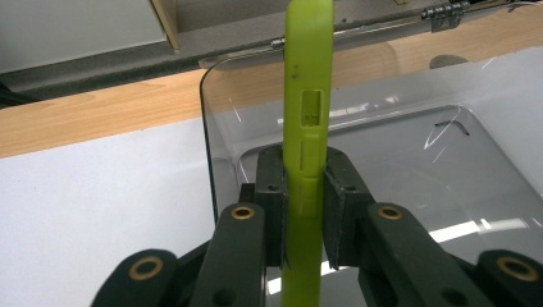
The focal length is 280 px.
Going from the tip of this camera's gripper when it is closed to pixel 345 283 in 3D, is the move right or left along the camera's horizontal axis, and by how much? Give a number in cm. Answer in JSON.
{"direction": "right", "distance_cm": 3.9}

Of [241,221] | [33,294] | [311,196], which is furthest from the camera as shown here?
[33,294]

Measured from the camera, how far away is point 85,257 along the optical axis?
0.688 feet

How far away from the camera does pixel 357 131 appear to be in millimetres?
253

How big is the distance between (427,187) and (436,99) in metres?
0.10

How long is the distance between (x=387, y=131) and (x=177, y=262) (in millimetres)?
232

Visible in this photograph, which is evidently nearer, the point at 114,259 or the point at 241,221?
the point at 241,221

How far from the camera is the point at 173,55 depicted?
1.35m

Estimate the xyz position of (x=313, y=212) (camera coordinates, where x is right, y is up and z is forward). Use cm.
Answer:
(1.4, -2.0, 9.4)

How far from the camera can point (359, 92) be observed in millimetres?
277

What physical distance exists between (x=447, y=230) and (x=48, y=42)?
1548 mm

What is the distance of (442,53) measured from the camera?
12.04 inches

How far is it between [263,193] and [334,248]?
2.8cm

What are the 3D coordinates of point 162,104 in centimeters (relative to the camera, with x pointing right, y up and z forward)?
(-12.5, 5.6, 31.8)

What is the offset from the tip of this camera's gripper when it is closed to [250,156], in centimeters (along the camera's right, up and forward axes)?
(-2.9, 0.3, 13.3)

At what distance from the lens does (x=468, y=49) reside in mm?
306

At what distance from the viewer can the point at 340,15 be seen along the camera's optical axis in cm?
147.7

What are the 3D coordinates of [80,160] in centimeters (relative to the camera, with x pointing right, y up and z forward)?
(-18.0, -0.7, 25.9)

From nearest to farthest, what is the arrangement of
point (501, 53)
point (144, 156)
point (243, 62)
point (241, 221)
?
point (241, 221) → point (243, 62) → point (144, 156) → point (501, 53)

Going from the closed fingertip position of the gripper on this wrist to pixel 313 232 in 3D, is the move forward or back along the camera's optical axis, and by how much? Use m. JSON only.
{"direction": "back", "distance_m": 0.018}

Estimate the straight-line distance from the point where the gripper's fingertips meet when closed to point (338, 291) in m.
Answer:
0.12

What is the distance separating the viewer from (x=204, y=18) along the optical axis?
151.3cm

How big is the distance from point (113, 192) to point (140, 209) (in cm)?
3.3

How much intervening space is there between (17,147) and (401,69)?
1.386ft

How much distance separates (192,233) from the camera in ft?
0.70

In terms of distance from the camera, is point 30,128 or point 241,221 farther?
point 30,128

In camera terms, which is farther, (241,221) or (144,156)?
(144,156)
